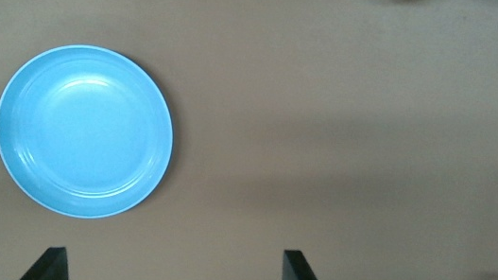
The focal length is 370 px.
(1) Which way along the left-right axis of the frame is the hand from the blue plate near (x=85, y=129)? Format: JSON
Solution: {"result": "right"}
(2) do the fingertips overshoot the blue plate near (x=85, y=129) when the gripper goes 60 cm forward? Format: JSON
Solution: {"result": true}
